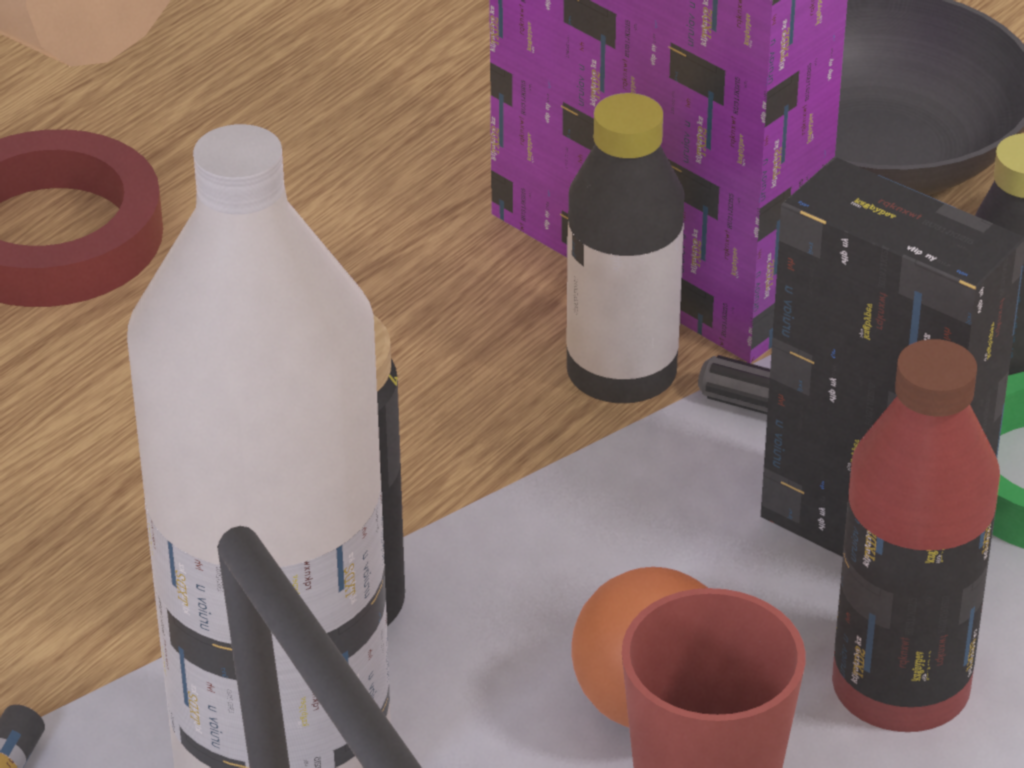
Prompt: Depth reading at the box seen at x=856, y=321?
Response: Looks like 1.3 meters.

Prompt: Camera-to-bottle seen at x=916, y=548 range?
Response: 1.2 meters, roughly.

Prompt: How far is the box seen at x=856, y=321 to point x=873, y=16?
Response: That's roughly 0.4 meters.

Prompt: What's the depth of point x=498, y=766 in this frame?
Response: The depth is 1.3 meters.

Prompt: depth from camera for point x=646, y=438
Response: 1.4 meters from the camera.

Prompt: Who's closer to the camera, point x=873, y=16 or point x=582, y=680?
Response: Closer: point x=582, y=680

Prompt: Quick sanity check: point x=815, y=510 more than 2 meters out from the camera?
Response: no

